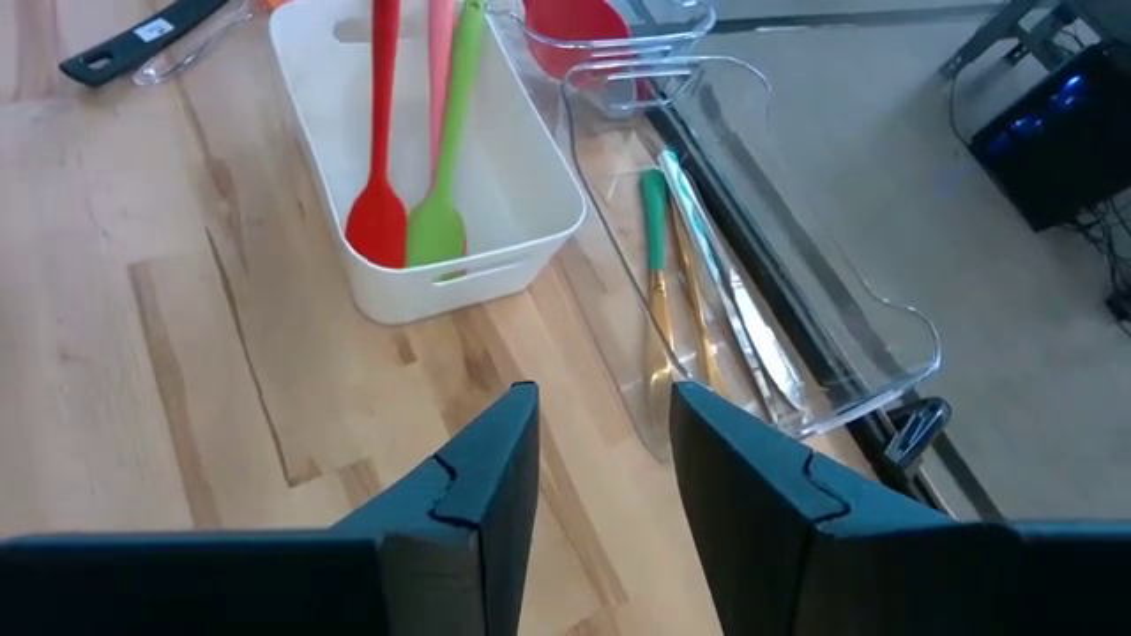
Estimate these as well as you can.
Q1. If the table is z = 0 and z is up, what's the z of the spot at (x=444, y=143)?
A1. Its height is 4.8 cm.

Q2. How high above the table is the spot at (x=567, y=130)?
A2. Its height is 0.0 cm.

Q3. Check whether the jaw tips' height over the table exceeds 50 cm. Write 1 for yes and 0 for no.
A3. 0

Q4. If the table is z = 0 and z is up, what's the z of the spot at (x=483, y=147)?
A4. It's 1.9 cm up.

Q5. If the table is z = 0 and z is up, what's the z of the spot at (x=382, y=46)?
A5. Its height is 7.3 cm.

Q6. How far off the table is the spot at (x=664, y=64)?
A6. It's 9.9 cm up.

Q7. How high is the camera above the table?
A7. The camera is at 33.4 cm.

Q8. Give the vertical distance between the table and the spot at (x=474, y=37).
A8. Its height is 8.0 cm.

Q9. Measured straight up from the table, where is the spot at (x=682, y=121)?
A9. It's 1.9 cm up.

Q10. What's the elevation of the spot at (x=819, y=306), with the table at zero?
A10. It's 1.7 cm up.

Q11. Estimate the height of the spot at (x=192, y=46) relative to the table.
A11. It's 0.0 cm up.

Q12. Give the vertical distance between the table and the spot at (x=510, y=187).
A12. It's 1.9 cm up.

